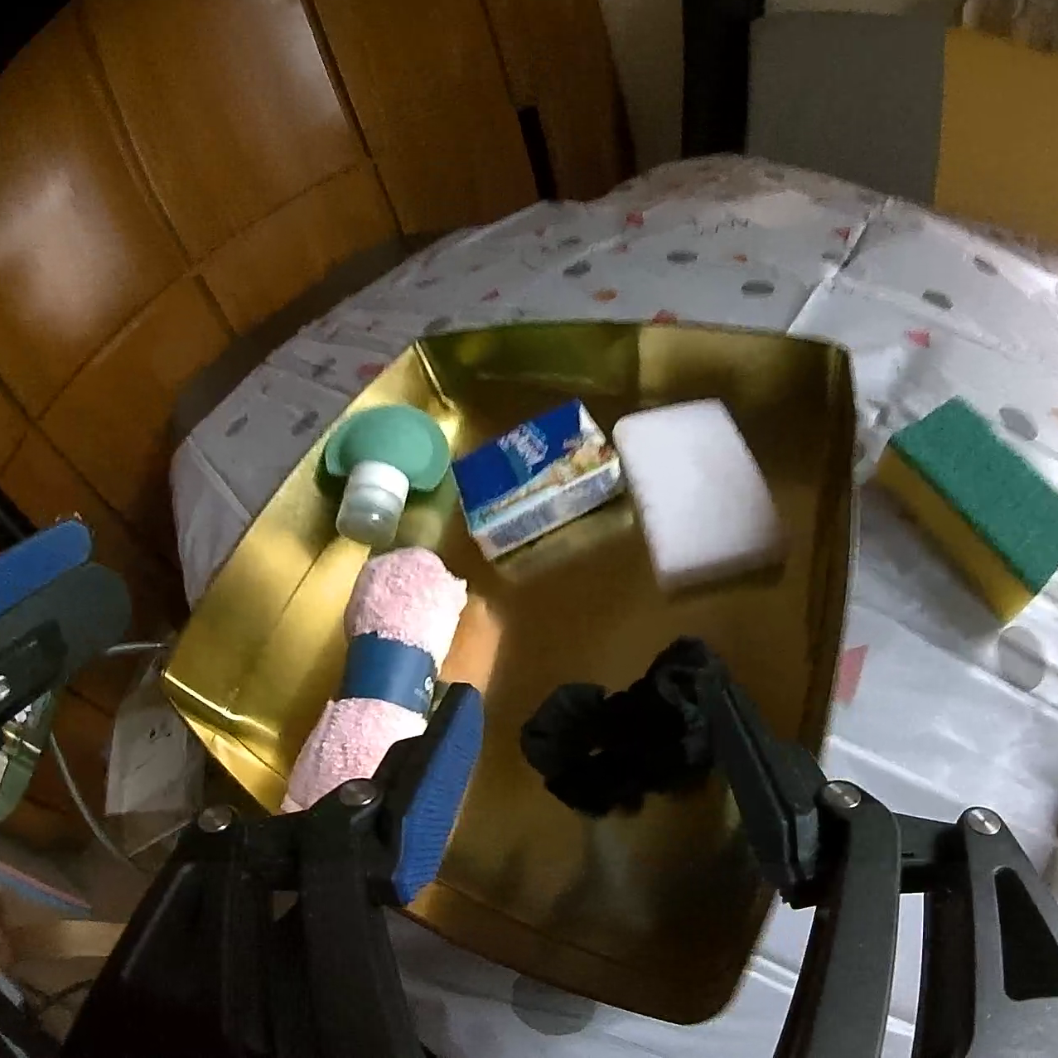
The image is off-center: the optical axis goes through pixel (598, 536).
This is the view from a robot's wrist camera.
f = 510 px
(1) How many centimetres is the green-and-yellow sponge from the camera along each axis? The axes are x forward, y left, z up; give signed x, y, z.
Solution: [17.9, -16.7, 2.9]
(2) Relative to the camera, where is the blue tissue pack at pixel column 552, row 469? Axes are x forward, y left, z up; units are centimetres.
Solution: [22.9, 2.0, 4.1]
